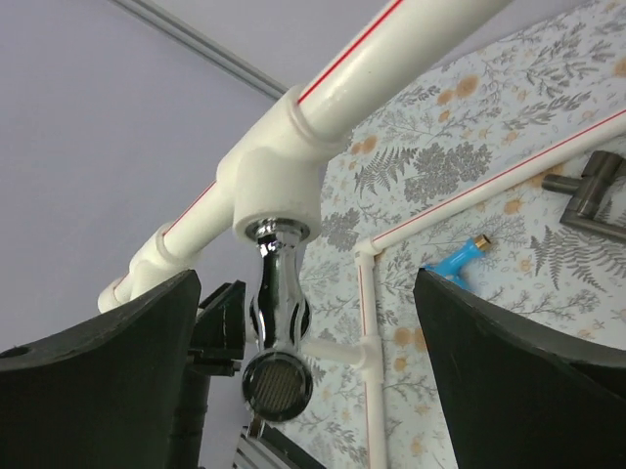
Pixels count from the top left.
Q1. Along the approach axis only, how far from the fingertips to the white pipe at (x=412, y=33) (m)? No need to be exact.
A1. Roughly 0.04 m ahead of the tips.

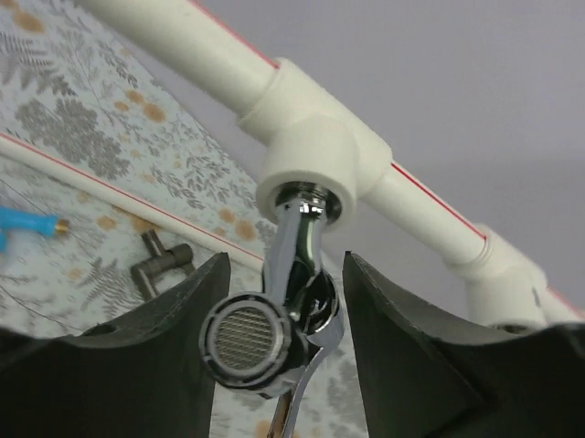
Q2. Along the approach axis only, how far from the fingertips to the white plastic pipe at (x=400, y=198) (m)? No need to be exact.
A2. Roughly 0.03 m ahead of the tips.

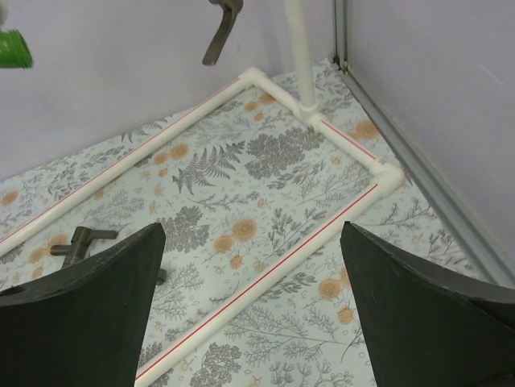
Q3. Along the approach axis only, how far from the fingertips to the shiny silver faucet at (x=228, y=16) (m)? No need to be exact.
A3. Roughly 0.20 m ahead of the tips.

